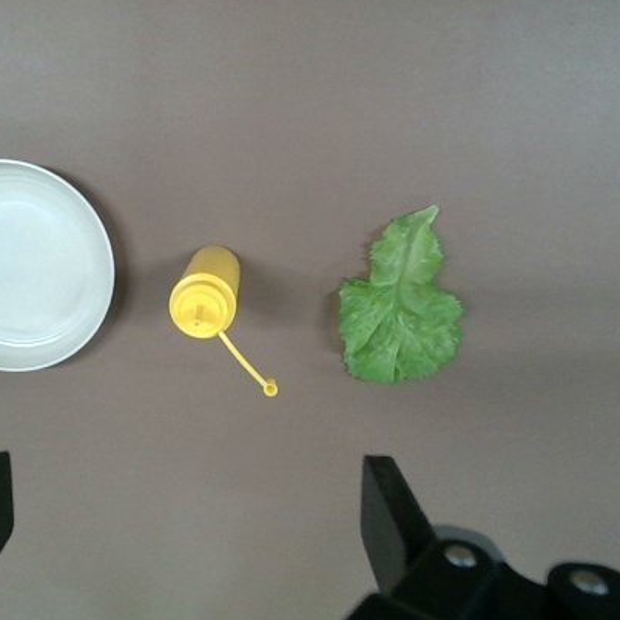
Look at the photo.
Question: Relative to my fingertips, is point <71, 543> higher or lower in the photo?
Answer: lower

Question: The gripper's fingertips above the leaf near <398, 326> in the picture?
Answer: no

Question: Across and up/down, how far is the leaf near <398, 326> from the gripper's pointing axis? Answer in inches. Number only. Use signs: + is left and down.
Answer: [-6.6, 2.0]

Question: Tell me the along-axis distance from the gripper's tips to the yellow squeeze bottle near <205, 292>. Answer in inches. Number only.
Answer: 9.9

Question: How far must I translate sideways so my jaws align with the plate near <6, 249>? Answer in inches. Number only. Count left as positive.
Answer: 7.8

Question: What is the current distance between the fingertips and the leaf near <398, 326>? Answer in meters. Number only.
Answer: 0.416

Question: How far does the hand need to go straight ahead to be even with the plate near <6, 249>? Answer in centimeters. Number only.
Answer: 40.4

